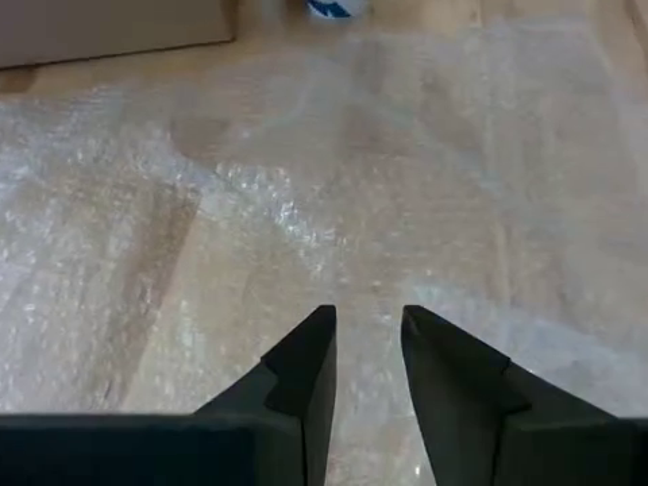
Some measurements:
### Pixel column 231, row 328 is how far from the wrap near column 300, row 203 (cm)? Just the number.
9.4

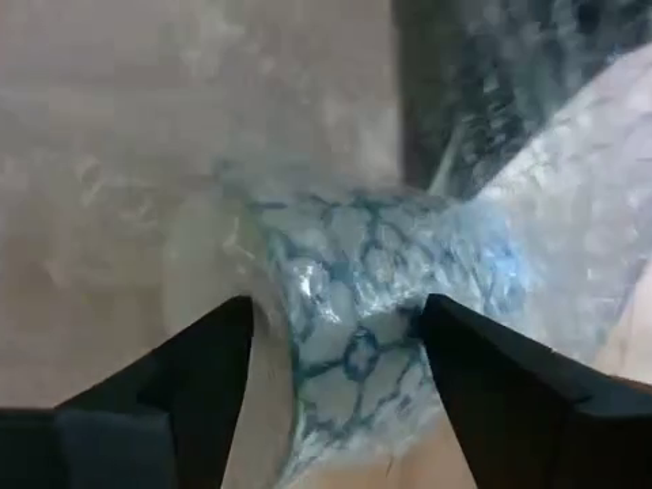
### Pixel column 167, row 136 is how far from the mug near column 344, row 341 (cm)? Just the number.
7.5

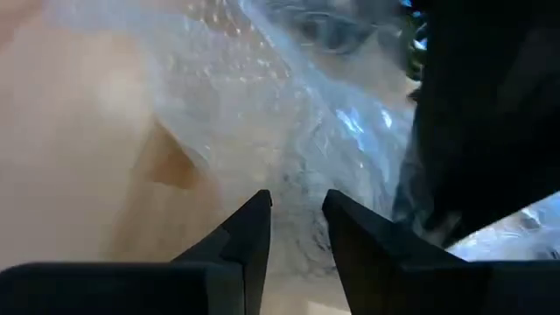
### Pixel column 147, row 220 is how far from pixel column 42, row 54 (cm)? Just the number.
11.7

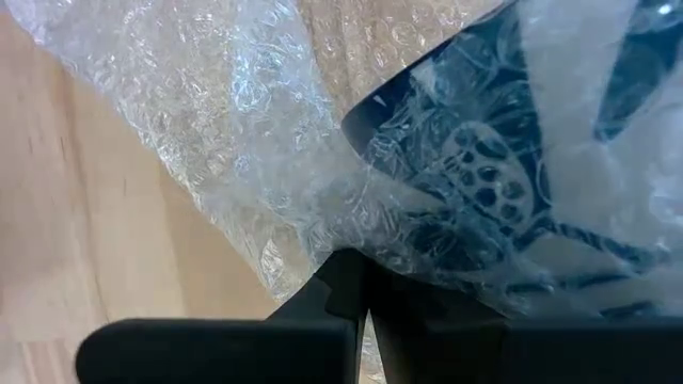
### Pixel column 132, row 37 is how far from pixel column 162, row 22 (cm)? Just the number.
1.2

